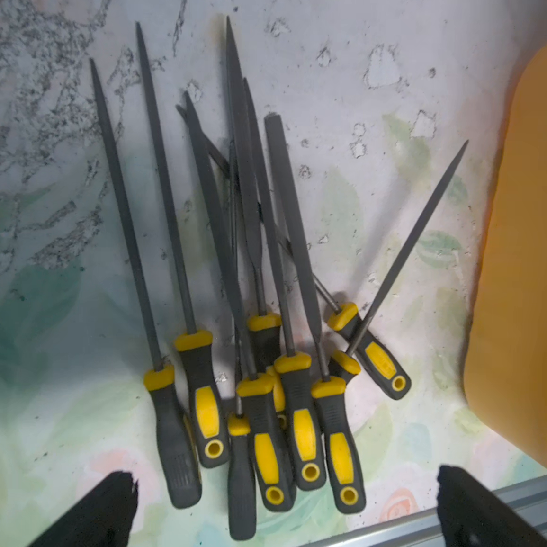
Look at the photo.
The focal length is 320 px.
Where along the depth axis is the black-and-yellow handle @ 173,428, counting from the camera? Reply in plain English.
That's 138mm.

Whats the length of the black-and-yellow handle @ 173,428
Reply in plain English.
It measures roughly 60mm.

